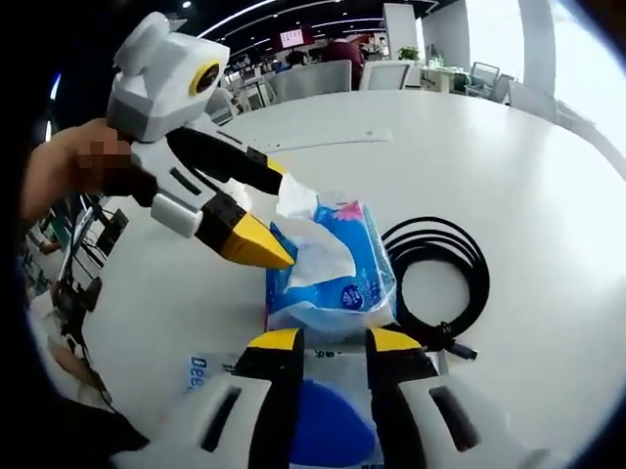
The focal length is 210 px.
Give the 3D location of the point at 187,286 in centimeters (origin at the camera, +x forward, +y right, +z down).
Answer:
(21.7, -18.7, 6.3)

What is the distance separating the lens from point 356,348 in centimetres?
13.0

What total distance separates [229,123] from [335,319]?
105.0cm

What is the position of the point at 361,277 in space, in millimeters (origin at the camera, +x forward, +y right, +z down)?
(127, 19, 25)

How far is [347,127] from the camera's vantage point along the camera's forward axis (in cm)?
43.7

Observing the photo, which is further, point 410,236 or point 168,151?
point 410,236

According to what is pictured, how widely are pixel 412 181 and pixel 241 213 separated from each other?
0.771 feet

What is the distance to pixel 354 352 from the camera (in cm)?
13.1

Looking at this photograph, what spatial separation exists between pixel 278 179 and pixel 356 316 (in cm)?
13.8

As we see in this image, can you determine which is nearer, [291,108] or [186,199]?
[186,199]

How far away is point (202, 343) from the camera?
0.542ft

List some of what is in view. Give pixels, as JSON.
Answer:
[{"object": "blue-print bag", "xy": [318, 430]}]

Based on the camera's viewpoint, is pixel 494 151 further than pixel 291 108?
No

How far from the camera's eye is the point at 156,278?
0.24m

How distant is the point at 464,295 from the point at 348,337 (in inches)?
4.45

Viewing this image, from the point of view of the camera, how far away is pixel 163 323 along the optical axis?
0.18 metres

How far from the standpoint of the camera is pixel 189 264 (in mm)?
242

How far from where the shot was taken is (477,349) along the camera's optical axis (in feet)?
0.40
